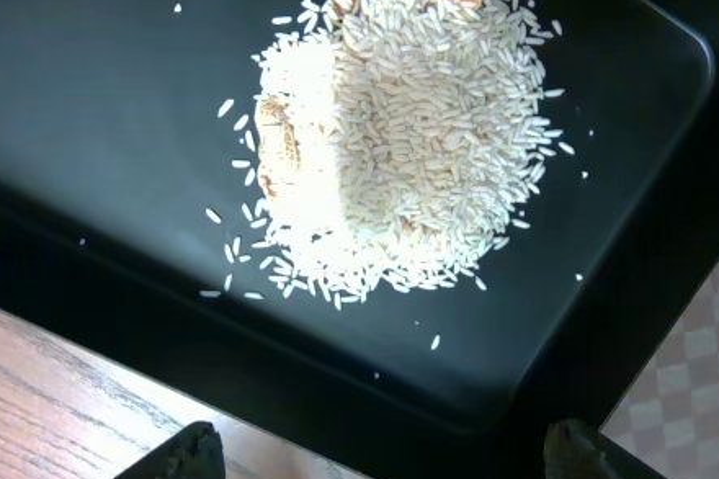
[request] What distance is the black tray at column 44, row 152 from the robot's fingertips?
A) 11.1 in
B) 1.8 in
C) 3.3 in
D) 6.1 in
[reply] D
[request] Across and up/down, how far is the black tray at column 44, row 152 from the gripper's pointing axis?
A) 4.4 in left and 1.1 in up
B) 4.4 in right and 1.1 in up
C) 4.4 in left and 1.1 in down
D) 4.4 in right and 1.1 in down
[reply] A
